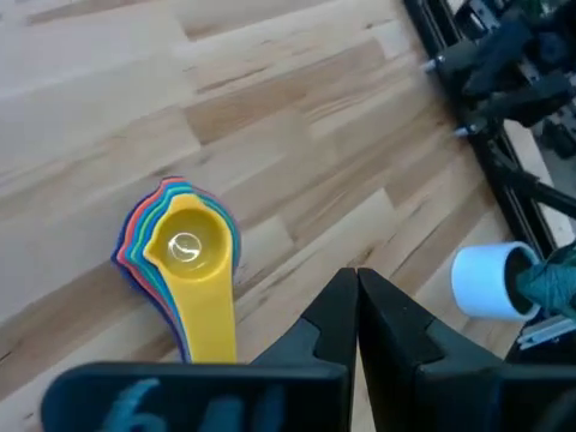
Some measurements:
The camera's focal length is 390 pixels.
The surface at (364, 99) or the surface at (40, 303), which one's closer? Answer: The surface at (40, 303).
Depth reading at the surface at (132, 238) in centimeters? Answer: Close to 26.4 cm.
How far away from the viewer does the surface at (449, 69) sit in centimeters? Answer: The camera is 53.2 cm from the surface at (449, 69).
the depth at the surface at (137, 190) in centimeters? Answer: Roughly 32.9 cm from the viewpoint.
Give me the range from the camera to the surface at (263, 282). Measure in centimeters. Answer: Close to 37.1 cm.
